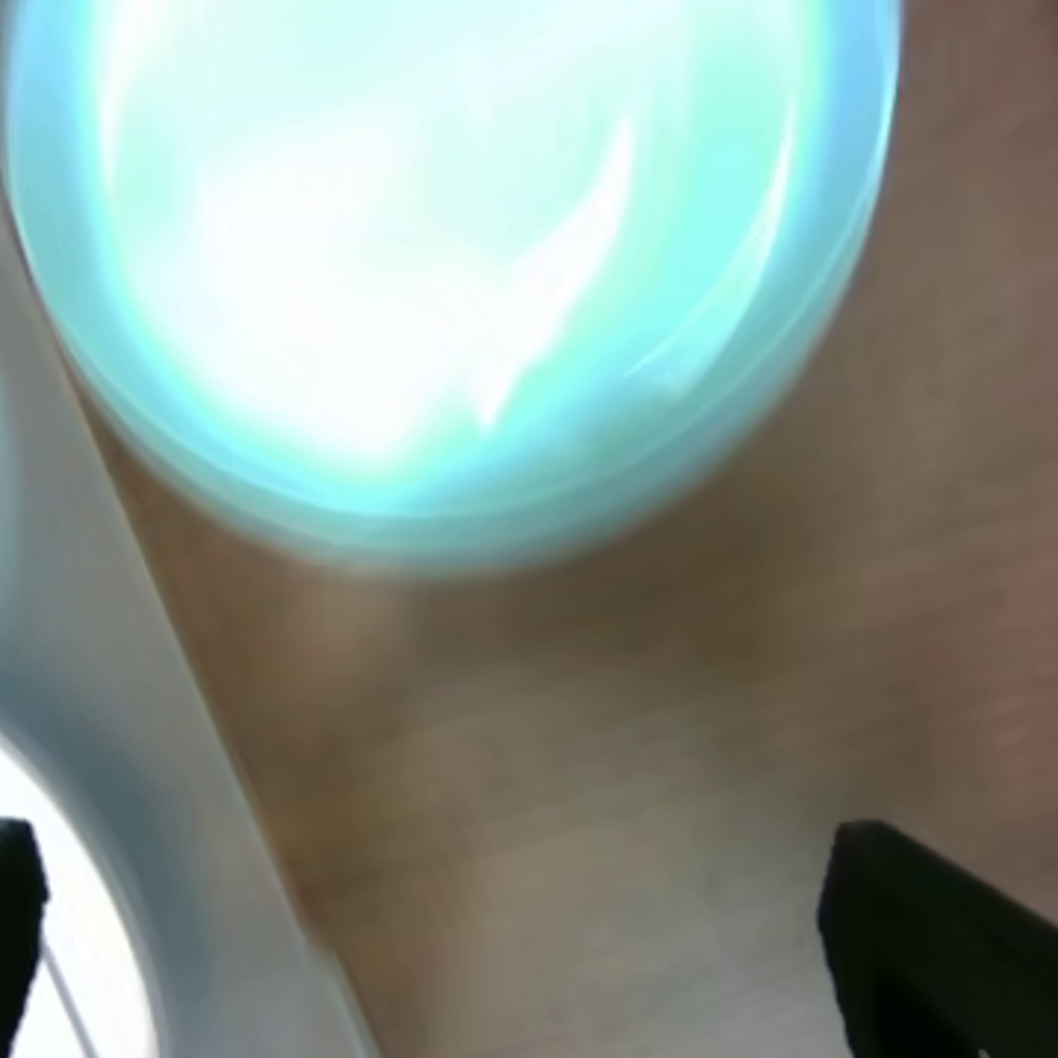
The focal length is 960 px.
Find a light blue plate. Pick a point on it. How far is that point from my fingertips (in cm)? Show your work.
Where the fingertips would meet: at (416, 878), depth ≈ 9.5 cm
Light blue plate: at (443, 240), depth ≈ 21.7 cm
Ahead = object depth - fingertip depth = 21.7 - 9.5 = 12.2 cm
Right of the fingertips ≈ 0.6 cm
Down from the fingertips ≈ -10.0 cm
Distance = √(ahead² + right² + down²) = √(12.2² + 0.6² + (-10.0)²) = 15.8 cm
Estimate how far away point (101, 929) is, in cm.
25.4
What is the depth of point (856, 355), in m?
0.203
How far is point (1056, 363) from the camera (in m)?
0.196
